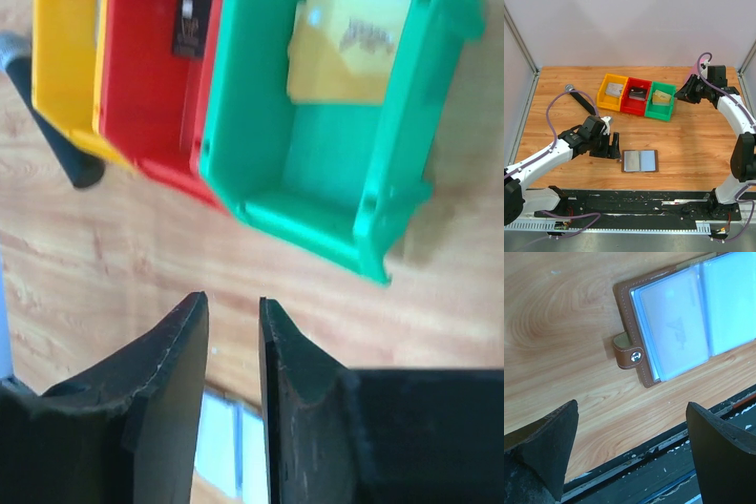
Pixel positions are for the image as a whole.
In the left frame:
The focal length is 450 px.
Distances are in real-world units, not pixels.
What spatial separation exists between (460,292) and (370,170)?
0.110 metres

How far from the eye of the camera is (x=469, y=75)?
24.7cm

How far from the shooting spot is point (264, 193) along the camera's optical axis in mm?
324

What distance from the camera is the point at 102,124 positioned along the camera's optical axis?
349 mm

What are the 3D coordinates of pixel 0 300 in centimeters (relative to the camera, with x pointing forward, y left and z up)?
(81.1, 45.6, -8.9)

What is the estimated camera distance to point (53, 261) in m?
0.624

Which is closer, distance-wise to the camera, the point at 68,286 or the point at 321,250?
the point at 321,250

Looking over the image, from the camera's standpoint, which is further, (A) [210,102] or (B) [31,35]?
(B) [31,35]

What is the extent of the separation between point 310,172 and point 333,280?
0.079 m

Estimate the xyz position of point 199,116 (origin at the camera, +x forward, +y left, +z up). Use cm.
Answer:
(27.8, 3.3, 8.4)

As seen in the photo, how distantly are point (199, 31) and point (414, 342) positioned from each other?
27.2 centimetres

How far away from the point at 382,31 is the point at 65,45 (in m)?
0.310

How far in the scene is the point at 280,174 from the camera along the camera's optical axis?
332mm

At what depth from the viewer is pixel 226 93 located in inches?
10.38

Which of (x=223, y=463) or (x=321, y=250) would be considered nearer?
(x=321, y=250)

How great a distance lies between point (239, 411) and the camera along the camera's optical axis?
40.4 cm

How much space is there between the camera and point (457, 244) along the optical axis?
26.6cm
